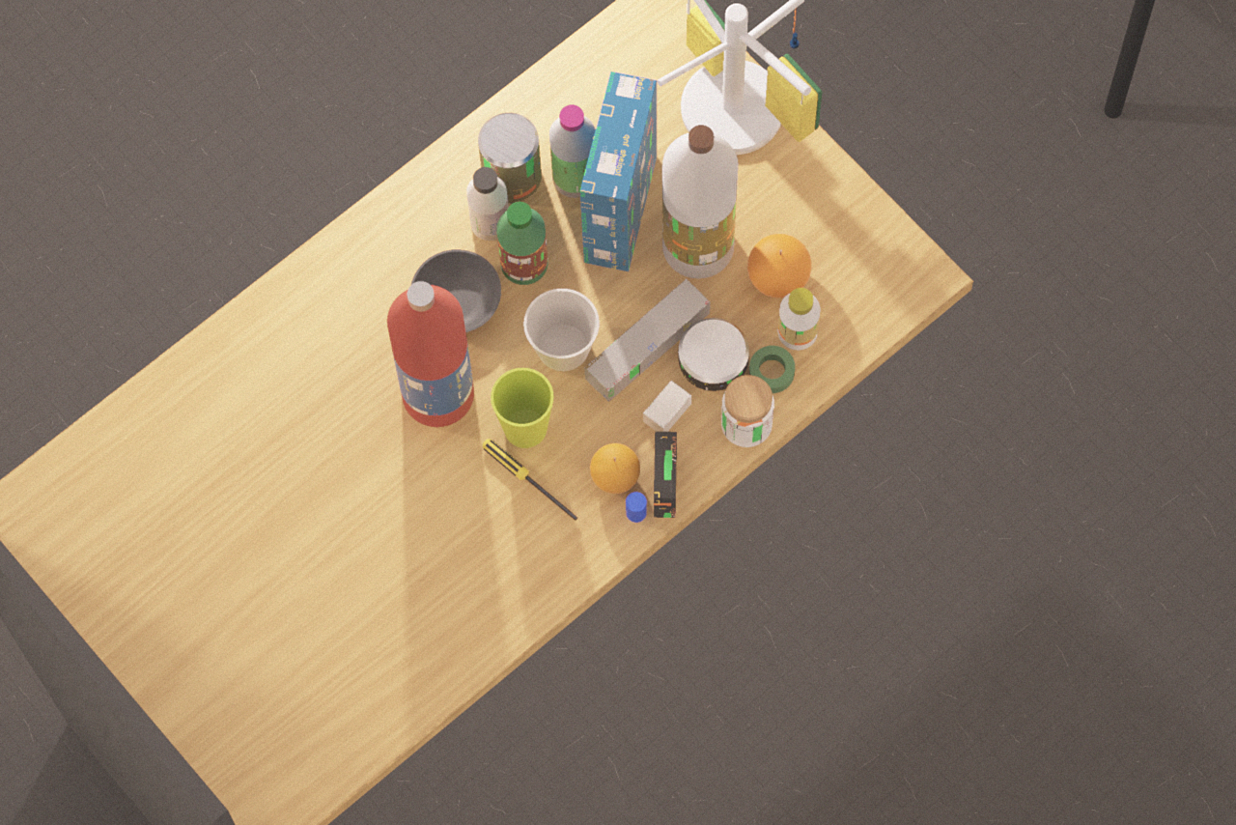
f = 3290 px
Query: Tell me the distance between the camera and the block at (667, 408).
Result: It's 3.94 m away.
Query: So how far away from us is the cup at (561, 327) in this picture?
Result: It's roughly 4.01 m from the lens.
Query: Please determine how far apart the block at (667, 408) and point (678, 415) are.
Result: Roughly 0.02 m in a straight line.
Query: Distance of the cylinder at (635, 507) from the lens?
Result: Its depth is about 3.89 m.
